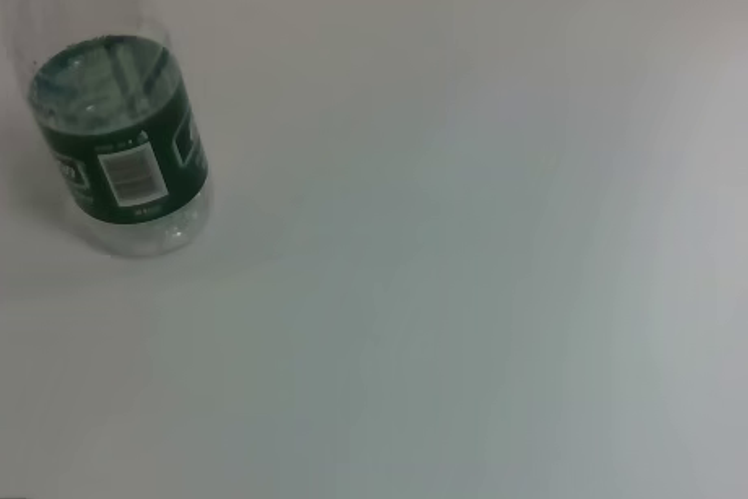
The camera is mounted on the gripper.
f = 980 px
- estimated width of the green label: 5.5 centimetres
